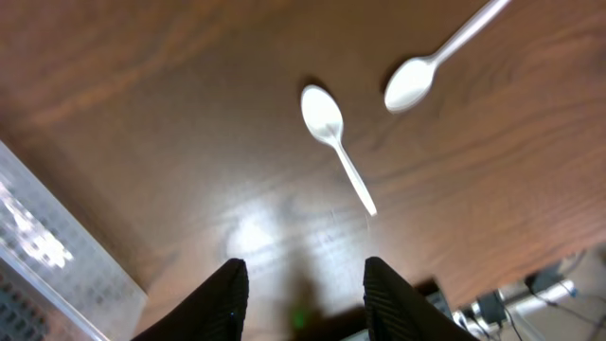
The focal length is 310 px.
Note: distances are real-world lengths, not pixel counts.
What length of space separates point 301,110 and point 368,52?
0.090 metres

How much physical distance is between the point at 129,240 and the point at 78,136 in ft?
0.418

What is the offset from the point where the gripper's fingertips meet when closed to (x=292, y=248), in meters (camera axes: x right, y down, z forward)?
(-0.010, 0.063, 0.283)

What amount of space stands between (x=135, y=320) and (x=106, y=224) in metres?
0.114

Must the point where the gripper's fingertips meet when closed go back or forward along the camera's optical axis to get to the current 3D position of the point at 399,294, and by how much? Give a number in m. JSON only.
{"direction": "back", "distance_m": 0.027}

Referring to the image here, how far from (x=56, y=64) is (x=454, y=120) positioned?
41.2 cm

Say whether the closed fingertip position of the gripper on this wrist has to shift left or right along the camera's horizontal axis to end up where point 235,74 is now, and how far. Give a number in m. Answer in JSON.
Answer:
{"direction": "left", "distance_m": 0.065}

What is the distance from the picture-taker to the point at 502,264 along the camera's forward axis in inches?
16.16

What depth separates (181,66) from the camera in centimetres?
30.3

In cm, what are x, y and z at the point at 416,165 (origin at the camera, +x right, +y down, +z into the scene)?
(13.4, -0.4, 35.5)

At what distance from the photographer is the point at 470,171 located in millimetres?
363

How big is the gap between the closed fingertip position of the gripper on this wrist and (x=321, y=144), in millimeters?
252

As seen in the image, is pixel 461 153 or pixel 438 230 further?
pixel 438 230

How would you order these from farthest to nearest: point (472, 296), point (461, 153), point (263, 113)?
point (472, 296)
point (461, 153)
point (263, 113)

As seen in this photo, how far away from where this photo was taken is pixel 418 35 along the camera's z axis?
31.0 cm

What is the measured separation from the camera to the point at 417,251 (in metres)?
0.393

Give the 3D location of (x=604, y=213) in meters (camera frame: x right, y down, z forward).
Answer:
(0.396, 0.058, 0.396)

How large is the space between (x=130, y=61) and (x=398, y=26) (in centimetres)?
26.7

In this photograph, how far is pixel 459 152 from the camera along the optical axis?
1.162 feet

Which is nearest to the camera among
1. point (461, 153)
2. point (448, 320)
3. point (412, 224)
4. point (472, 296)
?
point (448, 320)

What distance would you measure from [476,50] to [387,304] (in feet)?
1.100

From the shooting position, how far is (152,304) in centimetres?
38.6

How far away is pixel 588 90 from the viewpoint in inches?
13.46

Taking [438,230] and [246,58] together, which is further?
[438,230]

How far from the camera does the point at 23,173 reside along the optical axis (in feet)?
1.029

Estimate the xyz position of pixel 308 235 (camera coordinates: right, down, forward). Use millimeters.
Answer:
(10, 81, 374)
